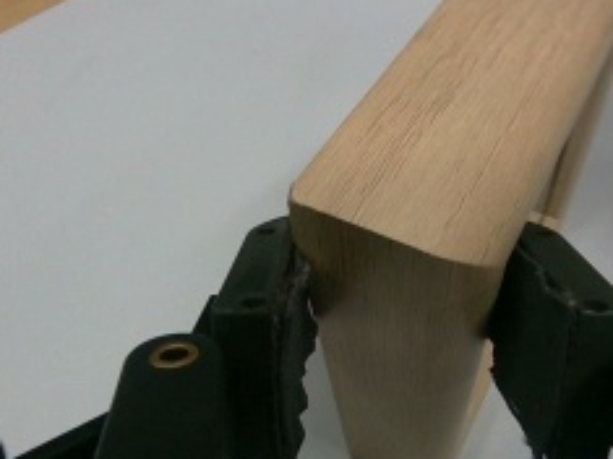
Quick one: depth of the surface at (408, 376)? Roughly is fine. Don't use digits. ninety-five millimetres
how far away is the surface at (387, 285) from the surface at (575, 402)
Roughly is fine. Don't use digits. twenty-nine millimetres
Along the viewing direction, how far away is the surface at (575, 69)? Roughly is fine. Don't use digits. eighty-eight millimetres
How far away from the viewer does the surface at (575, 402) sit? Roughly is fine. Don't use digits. seventy millimetres
